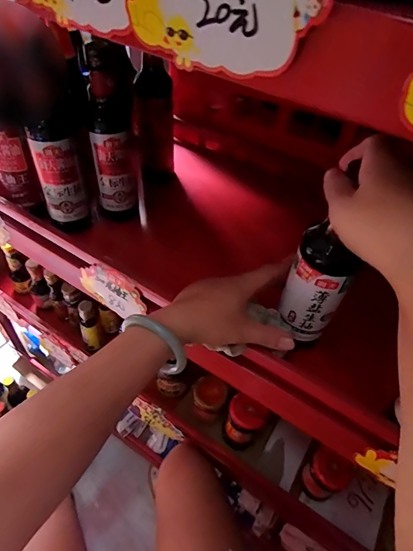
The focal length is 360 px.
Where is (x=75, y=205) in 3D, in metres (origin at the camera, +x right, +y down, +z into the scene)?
(-0.195, -0.103, 0.537)

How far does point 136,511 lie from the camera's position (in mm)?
1030

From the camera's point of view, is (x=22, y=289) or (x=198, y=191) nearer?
(x=198, y=191)

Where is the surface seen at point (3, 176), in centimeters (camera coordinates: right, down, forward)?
(-29.7, -14.4, 52.9)

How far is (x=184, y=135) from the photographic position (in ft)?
2.51

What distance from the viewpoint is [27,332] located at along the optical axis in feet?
3.83

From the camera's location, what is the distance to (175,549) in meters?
0.58

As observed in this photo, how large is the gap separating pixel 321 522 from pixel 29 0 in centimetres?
93.9

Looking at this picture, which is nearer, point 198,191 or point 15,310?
point 198,191

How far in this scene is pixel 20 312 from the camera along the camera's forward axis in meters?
0.89

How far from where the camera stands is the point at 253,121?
69.9 cm

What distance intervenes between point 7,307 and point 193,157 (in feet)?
1.88

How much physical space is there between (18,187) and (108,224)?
0.14 meters

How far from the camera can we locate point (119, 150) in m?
0.51

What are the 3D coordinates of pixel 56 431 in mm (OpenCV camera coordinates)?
(-123, 128, 295)

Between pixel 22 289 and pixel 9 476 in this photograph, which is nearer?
pixel 9 476

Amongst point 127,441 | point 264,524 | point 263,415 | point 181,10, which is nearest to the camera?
point 181,10

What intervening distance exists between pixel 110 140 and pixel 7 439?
1.253 feet

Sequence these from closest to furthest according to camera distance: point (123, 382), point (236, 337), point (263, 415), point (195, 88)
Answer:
point (123, 382)
point (236, 337)
point (263, 415)
point (195, 88)

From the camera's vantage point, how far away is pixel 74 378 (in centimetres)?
31.7

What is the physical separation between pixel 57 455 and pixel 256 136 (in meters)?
0.62

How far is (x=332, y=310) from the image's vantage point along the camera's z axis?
394mm

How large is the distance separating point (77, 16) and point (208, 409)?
0.62 metres
